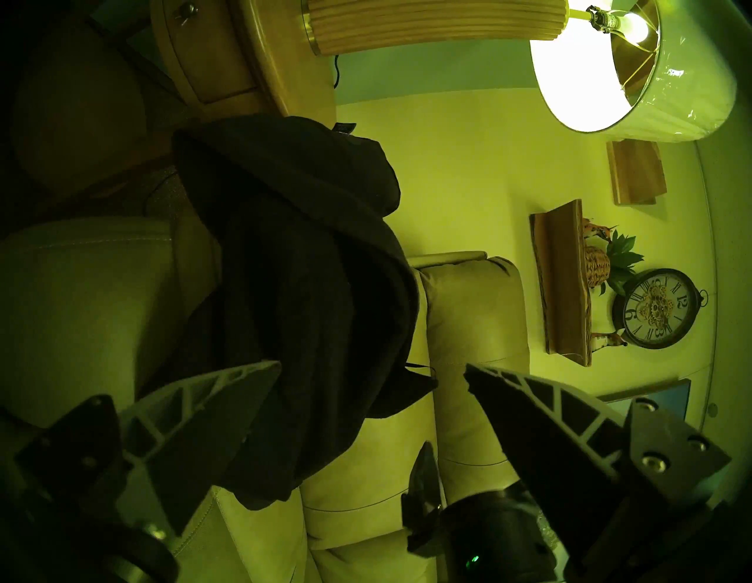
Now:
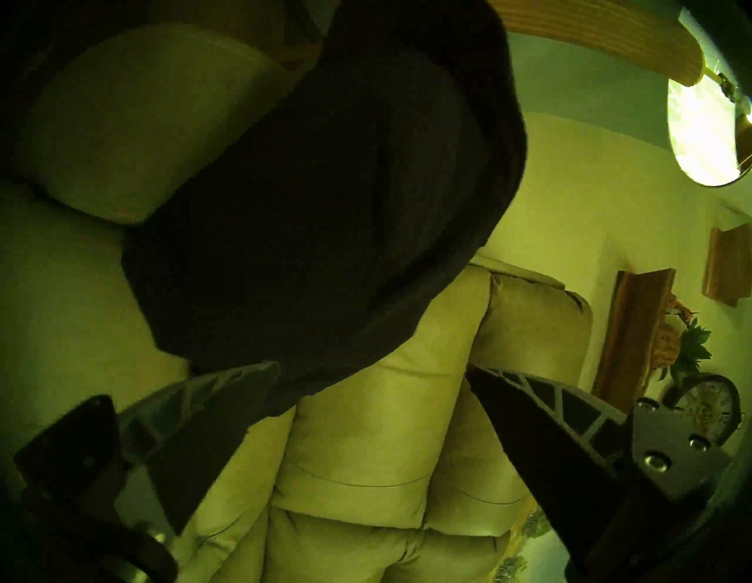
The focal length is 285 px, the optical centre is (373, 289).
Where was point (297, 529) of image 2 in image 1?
[345, 560]
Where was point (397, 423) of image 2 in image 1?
[390, 434]
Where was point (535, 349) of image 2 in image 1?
[479, 321]
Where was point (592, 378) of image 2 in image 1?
[540, 317]
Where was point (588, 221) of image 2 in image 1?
[487, 180]
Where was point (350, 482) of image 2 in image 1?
[372, 501]
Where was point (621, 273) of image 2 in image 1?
[532, 216]
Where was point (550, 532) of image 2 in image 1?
hidden
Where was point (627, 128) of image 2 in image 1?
[497, 81]
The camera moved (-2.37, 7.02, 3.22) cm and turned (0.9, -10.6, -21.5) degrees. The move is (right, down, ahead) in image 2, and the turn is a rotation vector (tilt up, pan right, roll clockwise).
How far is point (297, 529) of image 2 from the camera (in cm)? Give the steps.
Same point in image 1: (345, 560)
Lens distortion: too large to triangulate
Depth ≈ 62.0 cm
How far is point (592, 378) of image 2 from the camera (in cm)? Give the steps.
Same point in image 1: (540, 317)
Lens distortion: too large to triangulate
Depth ≈ 100.7 cm
